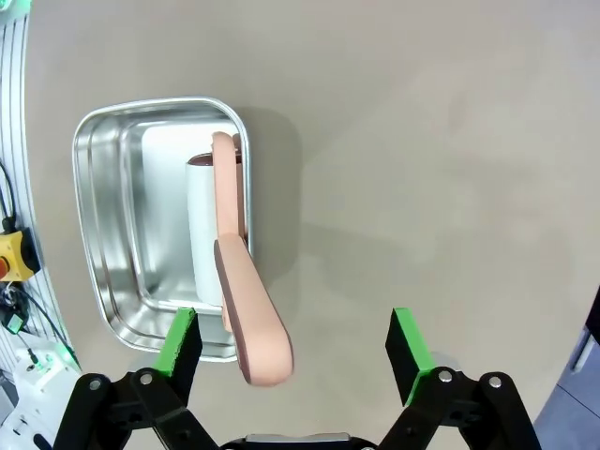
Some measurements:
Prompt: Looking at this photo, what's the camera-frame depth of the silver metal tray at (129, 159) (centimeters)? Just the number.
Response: 24.6

